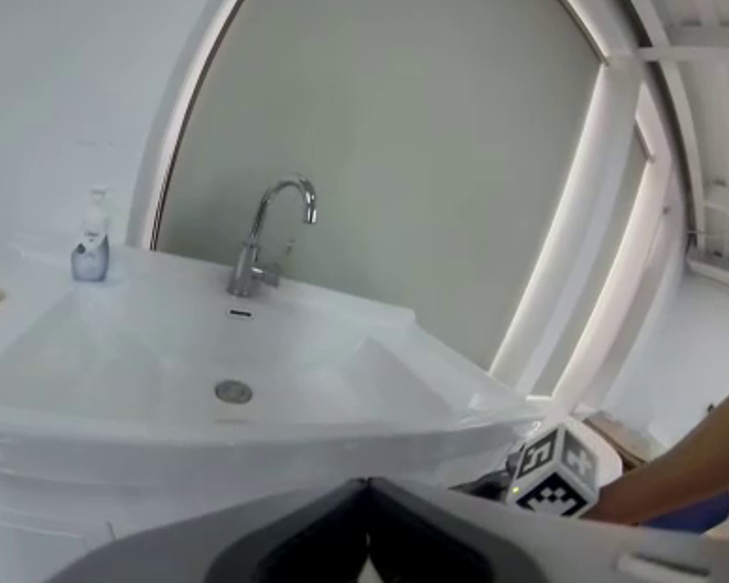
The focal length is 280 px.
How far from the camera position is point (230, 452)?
170mm

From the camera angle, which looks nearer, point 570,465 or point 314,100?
point 570,465

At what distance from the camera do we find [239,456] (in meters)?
0.175

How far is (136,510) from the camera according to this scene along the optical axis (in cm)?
15.6

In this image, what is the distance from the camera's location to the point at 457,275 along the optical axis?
1.102 meters

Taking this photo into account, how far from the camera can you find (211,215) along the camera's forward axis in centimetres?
67.7

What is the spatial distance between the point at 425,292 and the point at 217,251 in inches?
28.14

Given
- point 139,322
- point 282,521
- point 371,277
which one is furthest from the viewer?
point 371,277

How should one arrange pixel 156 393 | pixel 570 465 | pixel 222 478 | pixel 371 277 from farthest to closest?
pixel 371 277
pixel 156 393
pixel 570 465
pixel 222 478

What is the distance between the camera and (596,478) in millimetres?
188

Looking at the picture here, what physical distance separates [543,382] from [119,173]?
7.686 feet

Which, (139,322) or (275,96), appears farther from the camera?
(275,96)

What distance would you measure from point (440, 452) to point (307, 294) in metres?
0.478

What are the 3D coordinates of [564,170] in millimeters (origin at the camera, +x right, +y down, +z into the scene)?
(978, -636, 1230)

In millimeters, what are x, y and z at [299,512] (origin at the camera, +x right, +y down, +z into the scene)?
(-20, 66, 68)

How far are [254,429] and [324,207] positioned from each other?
702 mm

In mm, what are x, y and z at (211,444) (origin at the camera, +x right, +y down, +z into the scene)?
(-108, 103, 162)

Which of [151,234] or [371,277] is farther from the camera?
[371,277]

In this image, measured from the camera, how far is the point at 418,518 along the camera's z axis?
2.56 inches

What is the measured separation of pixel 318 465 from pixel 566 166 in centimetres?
165.8

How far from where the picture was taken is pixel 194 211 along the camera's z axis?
25.81 inches

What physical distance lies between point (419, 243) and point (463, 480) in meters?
0.758

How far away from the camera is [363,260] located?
903 millimetres
